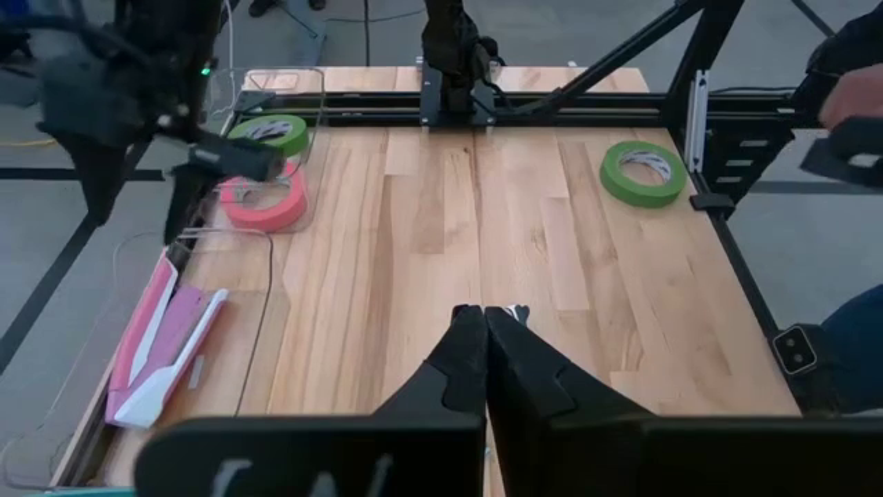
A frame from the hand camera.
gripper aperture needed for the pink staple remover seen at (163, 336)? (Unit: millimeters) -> approx. 70 mm
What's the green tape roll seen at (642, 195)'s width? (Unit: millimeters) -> approx. 118 mm
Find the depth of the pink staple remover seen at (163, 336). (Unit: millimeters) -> approx. 474 mm
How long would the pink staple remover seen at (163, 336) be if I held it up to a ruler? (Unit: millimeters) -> approx. 154 mm
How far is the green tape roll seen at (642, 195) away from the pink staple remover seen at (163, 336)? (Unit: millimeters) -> approx. 632 mm
